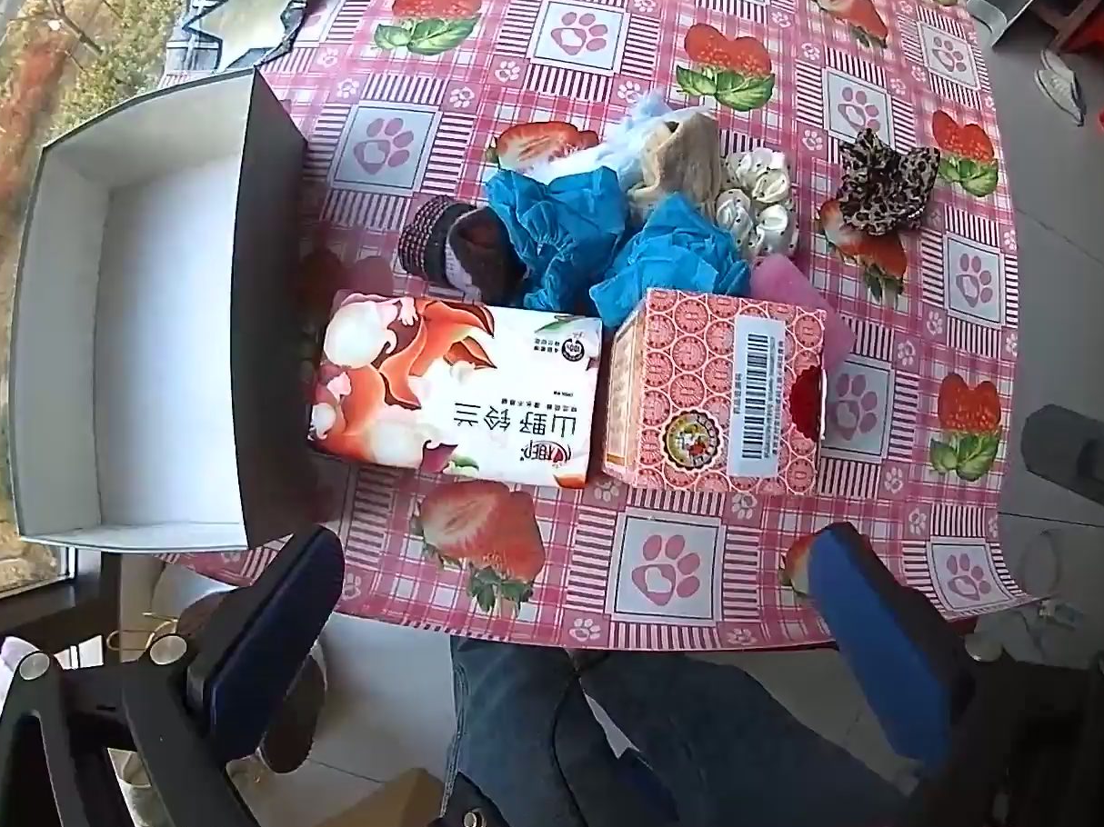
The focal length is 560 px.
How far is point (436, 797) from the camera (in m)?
0.744
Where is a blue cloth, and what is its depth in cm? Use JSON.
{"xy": [681, 252], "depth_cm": 26.6}
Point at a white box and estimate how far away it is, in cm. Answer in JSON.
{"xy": [156, 400], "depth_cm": 32.6}
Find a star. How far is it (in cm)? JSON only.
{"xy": [247, 23], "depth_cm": 35.3}
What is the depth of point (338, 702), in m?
0.796
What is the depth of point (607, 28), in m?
0.385
